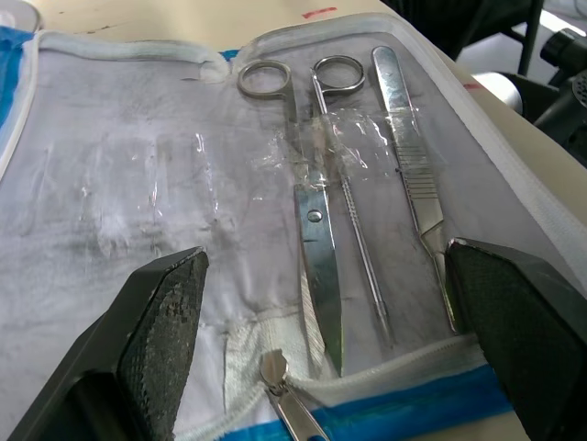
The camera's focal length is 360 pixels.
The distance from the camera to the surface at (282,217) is 0.11 metres.
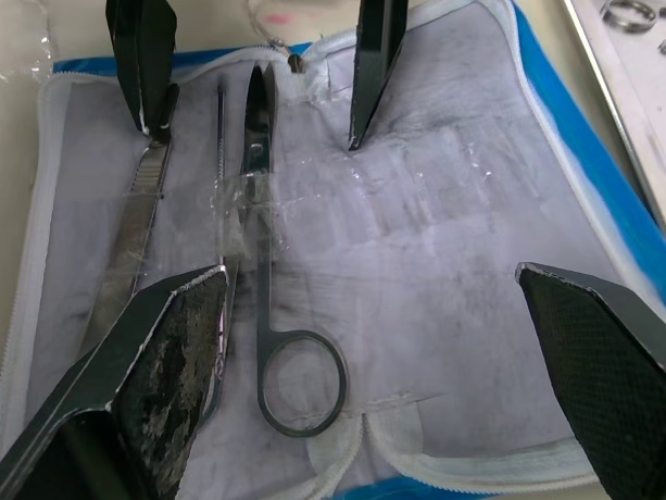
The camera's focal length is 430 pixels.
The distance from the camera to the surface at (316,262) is 0.12 metres.
